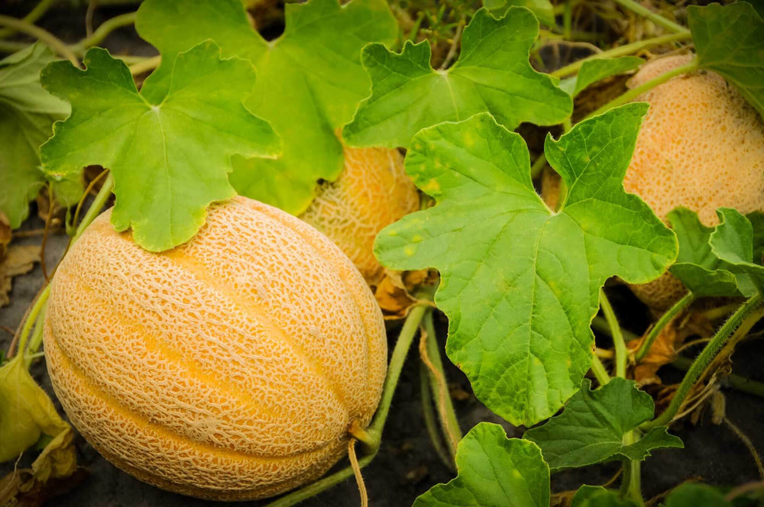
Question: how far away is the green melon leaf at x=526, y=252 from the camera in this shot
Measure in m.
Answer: Close to 0.385 meters.

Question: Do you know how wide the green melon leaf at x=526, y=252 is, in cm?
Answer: About 12.5 centimeters.

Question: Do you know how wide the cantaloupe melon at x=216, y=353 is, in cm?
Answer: Approximately 15.2 centimeters.

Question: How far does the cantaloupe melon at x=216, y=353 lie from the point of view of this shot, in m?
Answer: That's 0.388 meters.

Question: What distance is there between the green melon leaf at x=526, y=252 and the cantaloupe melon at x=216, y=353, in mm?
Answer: Straight line: 140 millimeters.

